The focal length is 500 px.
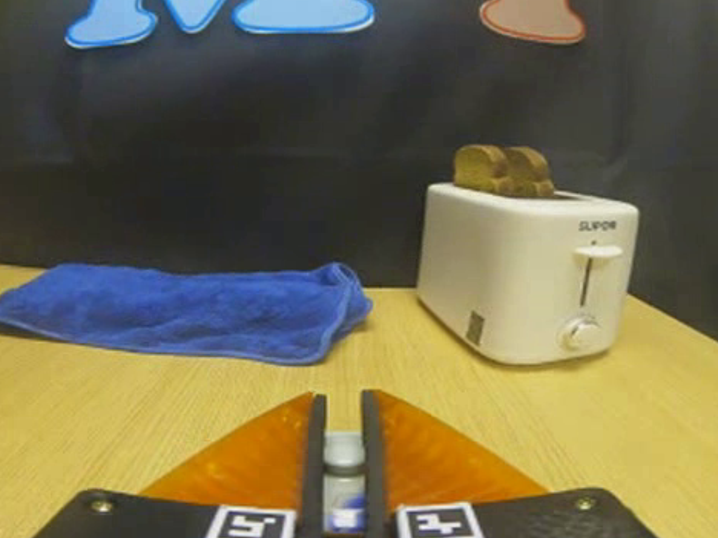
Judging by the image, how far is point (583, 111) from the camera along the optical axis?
22.05 inches

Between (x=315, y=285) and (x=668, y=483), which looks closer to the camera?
(x=668, y=483)

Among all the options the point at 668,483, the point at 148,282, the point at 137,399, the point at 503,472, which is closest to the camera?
the point at 503,472

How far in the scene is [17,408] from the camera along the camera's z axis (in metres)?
0.254

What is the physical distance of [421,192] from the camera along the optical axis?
0.578m

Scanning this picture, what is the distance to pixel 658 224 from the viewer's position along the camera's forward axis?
0.573m

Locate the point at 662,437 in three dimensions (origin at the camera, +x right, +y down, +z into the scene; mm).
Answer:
(197, 128, 255)

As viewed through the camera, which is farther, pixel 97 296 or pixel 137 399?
pixel 97 296

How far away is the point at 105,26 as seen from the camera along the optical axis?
1.601 feet

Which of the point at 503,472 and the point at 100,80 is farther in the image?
the point at 100,80

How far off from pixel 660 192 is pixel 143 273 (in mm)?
663

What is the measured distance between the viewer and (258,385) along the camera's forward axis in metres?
0.342

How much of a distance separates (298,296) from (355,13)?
377mm

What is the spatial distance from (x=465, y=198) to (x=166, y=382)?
31.0 centimetres

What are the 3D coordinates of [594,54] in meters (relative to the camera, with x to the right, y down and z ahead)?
(0.323, -0.311, 0.538)

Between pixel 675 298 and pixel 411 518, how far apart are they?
641 millimetres

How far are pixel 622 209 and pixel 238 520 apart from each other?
36.4 centimetres

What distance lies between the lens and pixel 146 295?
1.375 ft

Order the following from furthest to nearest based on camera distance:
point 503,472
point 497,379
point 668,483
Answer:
point 497,379 > point 668,483 > point 503,472

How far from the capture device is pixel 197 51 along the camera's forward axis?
50.4cm

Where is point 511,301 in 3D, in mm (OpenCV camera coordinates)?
(119, 30, 368)

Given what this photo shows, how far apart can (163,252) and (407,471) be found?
554 millimetres

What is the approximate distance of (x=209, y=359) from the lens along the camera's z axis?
0.378 m
